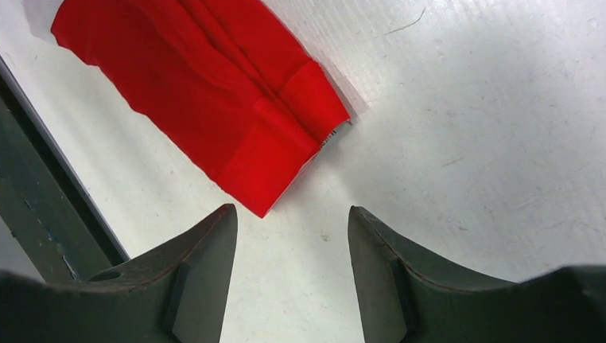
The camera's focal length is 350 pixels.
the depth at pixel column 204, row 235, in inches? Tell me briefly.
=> Measured from the camera, pixel column 204, row 235 is 4.1 in away.
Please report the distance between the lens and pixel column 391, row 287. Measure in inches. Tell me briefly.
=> The range from the camera to pixel column 391, row 287 is 3.2 in.
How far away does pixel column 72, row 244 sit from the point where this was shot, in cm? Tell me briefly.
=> Pixel column 72, row 244 sits 34.2 cm from the camera.
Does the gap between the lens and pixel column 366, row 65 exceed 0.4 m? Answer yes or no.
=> No
